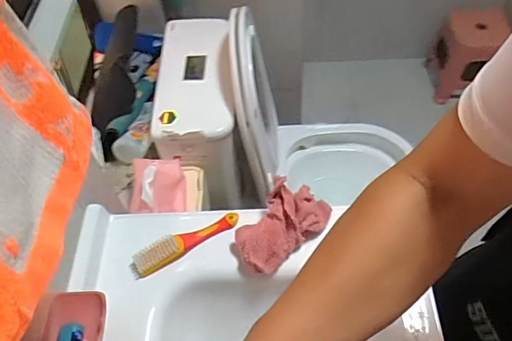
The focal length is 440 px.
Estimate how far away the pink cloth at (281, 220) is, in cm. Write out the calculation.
Edge pixels: (308, 187), (247, 270)
Physical size across the line of sight ≈ 14.9 cm
Size in the image = sqrt((308 - 247)^2 + (270 - 187)^2) = 103 px
Distance from the camera = focal length * physical size / size in the image = 440 * 14.9 / 103 = 63.7 cm
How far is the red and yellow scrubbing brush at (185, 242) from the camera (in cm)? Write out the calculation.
Edge pixels: (132, 270), (235, 212)
Physical size across the line of sight ≈ 17.8 cm
Size in the image = sqrt((235 - 132)^2 + (270 - 212)^2) = 118 px
Distance from the camera = focal length * physical size / size in the image = 440 * 17.8 / 118 = 66.4 cm
